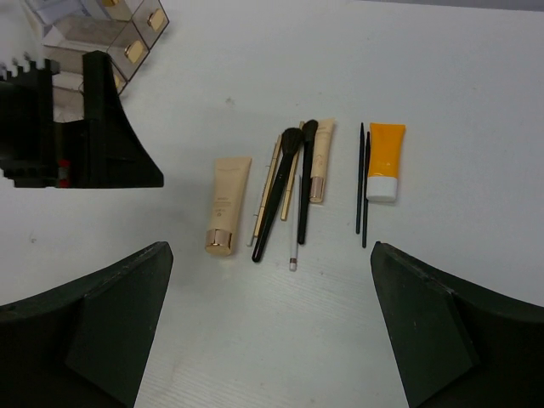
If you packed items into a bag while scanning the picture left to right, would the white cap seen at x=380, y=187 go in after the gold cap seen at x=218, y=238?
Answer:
yes
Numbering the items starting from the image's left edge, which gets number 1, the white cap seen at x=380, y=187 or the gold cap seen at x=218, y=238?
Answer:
the gold cap
